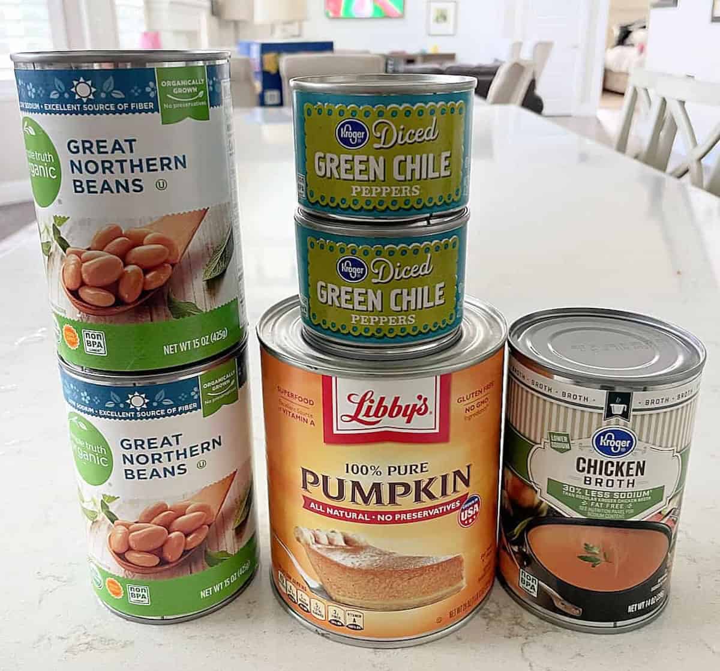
Width across the small green chile can at (x=382, y=143), please. A rough figure will do. Don't use digits. -> three inches
Please report the distance between the lens and the small green chile can at (x=382, y=143). A rough figure will do. Don't use digits. -> eighteen inches
What's the biggest dimension of the metal can lid at (x=436, y=363)? A rough figure will do. Don't use digits. -> four inches
